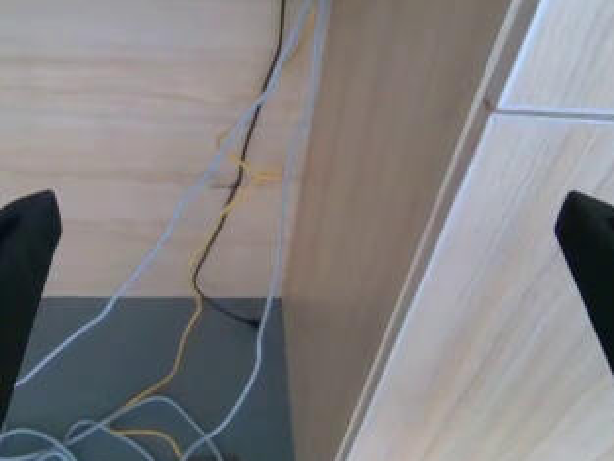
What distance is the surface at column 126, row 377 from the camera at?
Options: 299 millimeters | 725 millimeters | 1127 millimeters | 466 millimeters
1127 millimeters
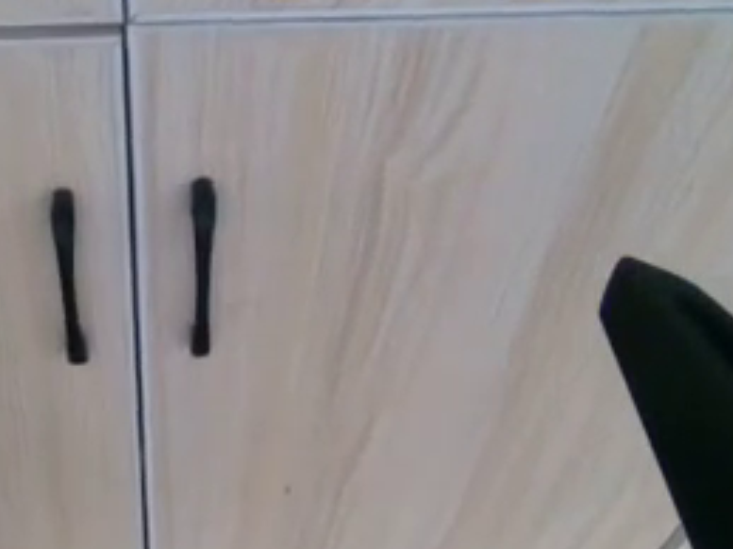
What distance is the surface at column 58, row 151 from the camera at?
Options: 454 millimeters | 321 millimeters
454 millimeters
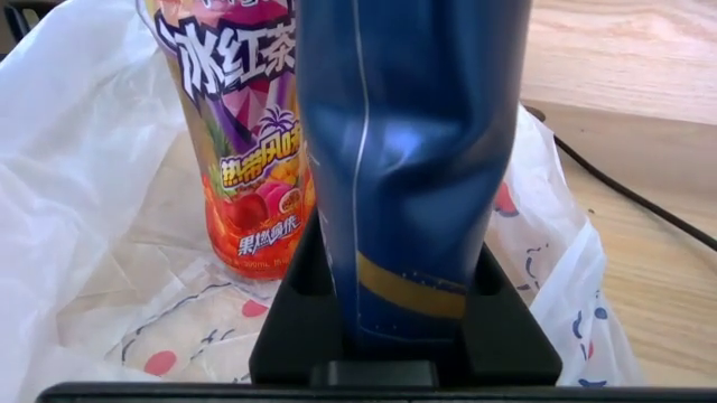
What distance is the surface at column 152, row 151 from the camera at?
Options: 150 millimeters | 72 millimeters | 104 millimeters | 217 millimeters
217 millimeters
